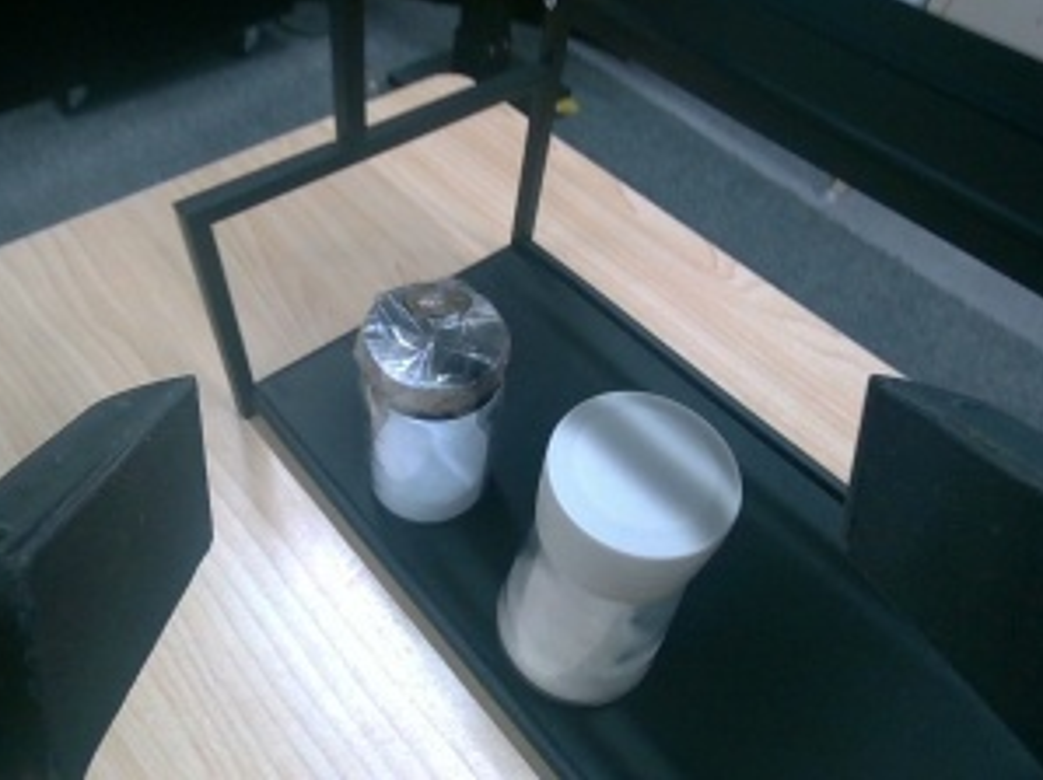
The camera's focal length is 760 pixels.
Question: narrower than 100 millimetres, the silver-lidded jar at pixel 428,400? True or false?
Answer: true

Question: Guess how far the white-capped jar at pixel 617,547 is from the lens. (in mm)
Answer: It's 241 millimetres away.

